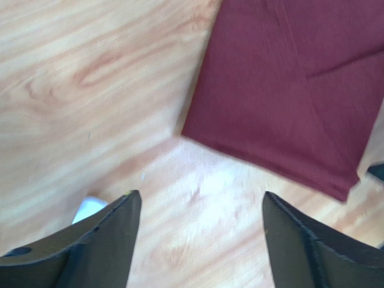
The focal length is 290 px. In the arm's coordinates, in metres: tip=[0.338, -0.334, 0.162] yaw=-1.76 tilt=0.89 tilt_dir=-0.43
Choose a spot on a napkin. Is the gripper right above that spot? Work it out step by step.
Napkin: at (301, 93)
Spot straight below the gripper: (159, 177)
Offset right in the picture ~ 0.165 m
Offset up in the picture ~ 0.099 m
Picture right, in the arm's axes = (cos(yaw), sin(yaw)) = (cos(-1.76), sin(-1.76)) = (-0.188, -0.982)
Picture up, in the arm's axes = (-sin(yaw), cos(yaw)) = (0.982, -0.188)
Move = offset right * picture right + offset up * picture up = 0.165 * (-0.188, -0.982) + 0.099 * (0.982, -0.188) = (0.066, -0.181) m
Goal = tip + move = (0.338, -0.334) + (0.066, -0.181) = (0.404, -0.515) m
Length of the move = sqrt(0.066**2 + (-0.181)**2) = 0.193 m
Lined up (within 0.02 m)? 0.193 >= 0.02, so no
